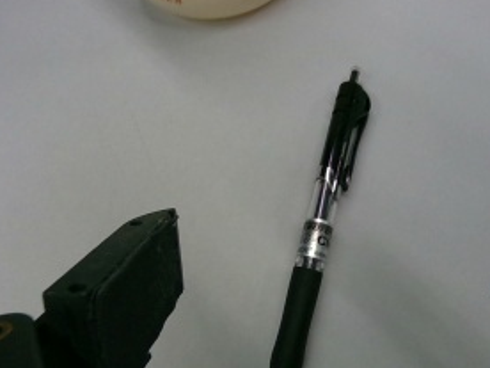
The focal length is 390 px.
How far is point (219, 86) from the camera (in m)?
0.189
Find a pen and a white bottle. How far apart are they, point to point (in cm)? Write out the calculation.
Pen: at (352, 102), depth ≈ 16.9 cm
White bottle: at (189, 8), depth ≈ 18.7 cm
Difference in the image plane ≈ 9.2 cm
Depth difference = 18.7 − 16.9 = 1.8 cm
Total distance = √(difference in the image plane² + depth difference²) = √(9.2² + 1.8²) = 9.4 cm
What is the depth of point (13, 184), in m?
0.178
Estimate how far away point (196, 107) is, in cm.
18.5
